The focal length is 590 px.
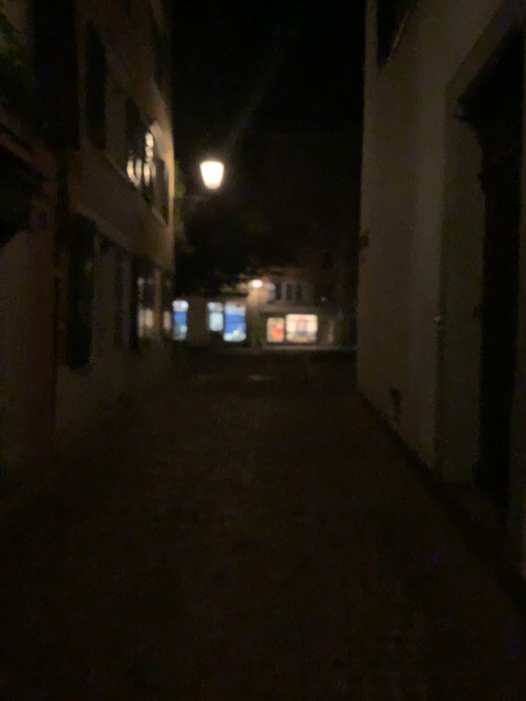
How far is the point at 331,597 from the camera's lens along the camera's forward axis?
307 cm

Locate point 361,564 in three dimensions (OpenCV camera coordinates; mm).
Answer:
(580, 1287, 3443)

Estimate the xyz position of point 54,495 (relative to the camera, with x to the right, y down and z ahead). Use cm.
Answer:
(-156, 115, 447)

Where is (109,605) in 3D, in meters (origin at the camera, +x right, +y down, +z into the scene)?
(-0.77, 1.32, 2.97)

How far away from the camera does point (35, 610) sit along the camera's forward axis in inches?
114

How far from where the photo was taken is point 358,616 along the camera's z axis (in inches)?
114

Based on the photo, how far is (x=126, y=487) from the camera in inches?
186

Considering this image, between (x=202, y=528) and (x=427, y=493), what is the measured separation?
1832mm

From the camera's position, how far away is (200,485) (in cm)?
484

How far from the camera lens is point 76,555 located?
350 centimetres

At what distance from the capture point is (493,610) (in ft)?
9.61

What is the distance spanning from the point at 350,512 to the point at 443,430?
3.18 ft

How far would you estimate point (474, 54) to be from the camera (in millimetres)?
3914

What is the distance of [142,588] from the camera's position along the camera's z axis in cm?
315

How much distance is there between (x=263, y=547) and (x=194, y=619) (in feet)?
2.84
